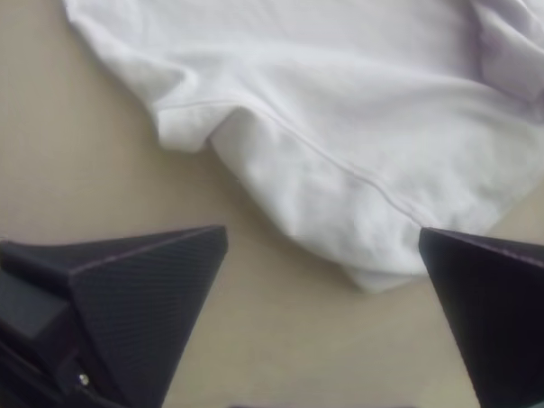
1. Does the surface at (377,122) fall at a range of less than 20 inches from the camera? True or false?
True
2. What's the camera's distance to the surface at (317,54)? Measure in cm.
17.9 centimeters
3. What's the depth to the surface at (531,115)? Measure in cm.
17.0 centimeters
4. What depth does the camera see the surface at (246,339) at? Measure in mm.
204 millimeters
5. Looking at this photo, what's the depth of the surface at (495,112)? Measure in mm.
173 millimeters
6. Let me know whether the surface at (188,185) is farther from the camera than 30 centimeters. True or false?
False
